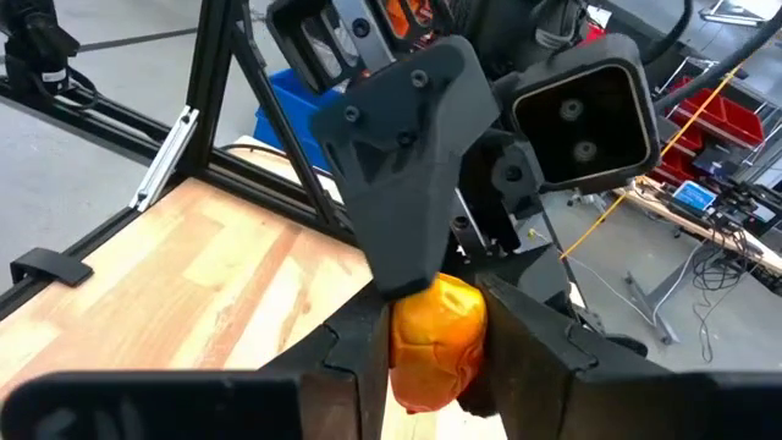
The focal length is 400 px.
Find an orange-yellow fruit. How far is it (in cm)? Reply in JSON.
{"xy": [438, 318], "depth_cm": 8.9}
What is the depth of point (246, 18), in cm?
47.9
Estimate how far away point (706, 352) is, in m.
2.83
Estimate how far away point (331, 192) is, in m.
0.72
